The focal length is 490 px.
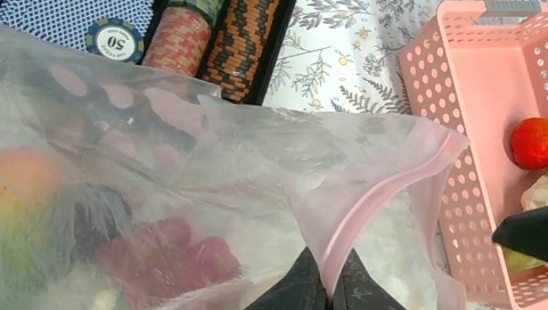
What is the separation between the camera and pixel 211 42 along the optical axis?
0.416 meters

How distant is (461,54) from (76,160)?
41.6cm

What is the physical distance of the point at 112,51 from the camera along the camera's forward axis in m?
0.386

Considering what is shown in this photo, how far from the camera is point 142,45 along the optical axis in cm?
39.7

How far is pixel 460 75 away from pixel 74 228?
41.8 cm

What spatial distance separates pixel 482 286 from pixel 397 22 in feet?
0.947

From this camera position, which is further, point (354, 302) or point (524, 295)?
point (524, 295)

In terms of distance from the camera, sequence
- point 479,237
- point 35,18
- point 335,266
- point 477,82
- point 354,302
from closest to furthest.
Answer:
point 354,302 < point 335,266 < point 35,18 < point 479,237 < point 477,82

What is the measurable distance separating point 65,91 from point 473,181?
0.328m

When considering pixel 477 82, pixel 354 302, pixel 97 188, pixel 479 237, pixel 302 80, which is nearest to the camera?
pixel 354 302

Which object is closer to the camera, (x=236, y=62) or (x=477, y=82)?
(x=236, y=62)

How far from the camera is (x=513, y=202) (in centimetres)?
52.0

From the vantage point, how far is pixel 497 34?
0.528 m

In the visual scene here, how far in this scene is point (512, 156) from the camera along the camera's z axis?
535 millimetres

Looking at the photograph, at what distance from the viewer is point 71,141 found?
342 millimetres

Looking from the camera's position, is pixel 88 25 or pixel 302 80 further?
pixel 302 80

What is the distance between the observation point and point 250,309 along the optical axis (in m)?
0.089

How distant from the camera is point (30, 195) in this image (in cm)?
33.0

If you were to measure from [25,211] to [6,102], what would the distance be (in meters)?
0.074

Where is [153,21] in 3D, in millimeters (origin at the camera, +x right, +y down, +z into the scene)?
(-94, -105, 410)

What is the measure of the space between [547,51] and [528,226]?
469 millimetres

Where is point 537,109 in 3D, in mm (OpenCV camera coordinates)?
(321, -56, 565)

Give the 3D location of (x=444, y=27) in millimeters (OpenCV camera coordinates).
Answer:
(171, -127, 479)
